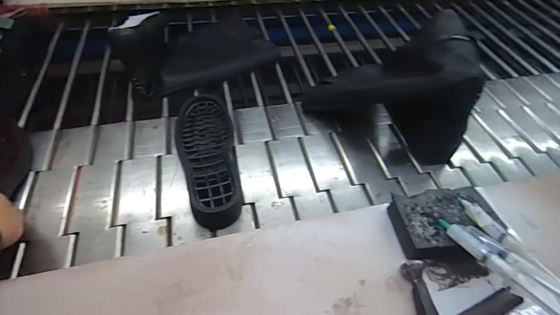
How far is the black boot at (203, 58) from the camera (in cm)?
72.1
